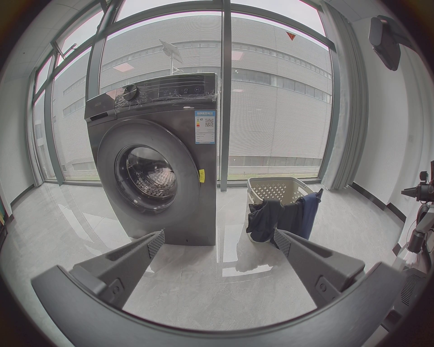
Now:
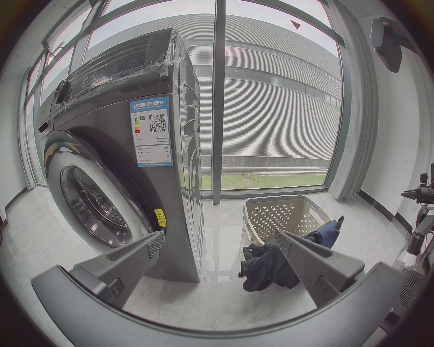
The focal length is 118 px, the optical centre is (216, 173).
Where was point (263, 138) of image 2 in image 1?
[261, 136]
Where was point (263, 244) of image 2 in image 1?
[262, 200]
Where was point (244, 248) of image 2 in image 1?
[250, 205]
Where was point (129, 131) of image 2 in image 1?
[193, 124]
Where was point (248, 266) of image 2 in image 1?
[253, 216]
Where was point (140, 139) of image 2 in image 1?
[199, 129]
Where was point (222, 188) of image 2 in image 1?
[228, 178]
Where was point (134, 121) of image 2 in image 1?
[197, 120]
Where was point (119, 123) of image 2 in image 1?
[187, 120]
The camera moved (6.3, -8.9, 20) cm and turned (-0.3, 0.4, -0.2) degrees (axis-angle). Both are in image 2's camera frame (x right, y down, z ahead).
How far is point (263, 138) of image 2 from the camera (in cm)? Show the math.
Same point in image 1: (261, 136)
Lens distortion: small
Without the rotation = (261, 136) rotated by (0.3, -0.4, 0.2) degrees = (260, 136)
Disparity in x = 260 - 263 = -3 px, too small to triangulate
Depth by eye: about 96.1 cm
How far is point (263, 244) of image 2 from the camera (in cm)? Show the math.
Same point in image 1: (262, 200)
Lens distortion: too large to triangulate
Depth by eye: about 30.3 cm
